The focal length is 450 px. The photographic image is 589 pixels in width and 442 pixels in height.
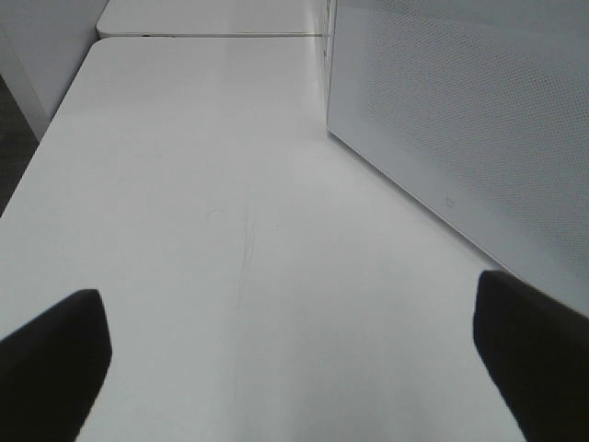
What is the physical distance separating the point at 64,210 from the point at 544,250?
1.484 feet

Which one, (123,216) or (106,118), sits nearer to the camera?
(123,216)

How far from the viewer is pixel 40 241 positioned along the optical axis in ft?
1.470

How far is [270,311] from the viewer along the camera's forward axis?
1.304 ft

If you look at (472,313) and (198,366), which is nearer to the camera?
(198,366)

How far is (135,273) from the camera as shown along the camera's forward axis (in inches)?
16.69

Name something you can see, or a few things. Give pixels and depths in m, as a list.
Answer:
- white tabletop (202, 202): 0.481 m

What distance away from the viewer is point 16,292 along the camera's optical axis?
41.1cm

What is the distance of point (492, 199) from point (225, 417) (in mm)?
278

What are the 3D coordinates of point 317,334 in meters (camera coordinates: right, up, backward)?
(0.020, -0.113, -0.383)

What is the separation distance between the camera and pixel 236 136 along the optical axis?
55.1 centimetres

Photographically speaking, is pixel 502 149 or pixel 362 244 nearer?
pixel 502 149

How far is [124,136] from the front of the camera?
55.2 cm

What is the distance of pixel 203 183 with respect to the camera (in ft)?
1.638

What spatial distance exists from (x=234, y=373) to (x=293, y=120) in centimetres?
32.1

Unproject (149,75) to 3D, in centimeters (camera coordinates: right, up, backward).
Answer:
(-19.9, 17.3, -63.4)

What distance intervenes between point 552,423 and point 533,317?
0.021 metres

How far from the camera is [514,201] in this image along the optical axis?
37.1 centimetres
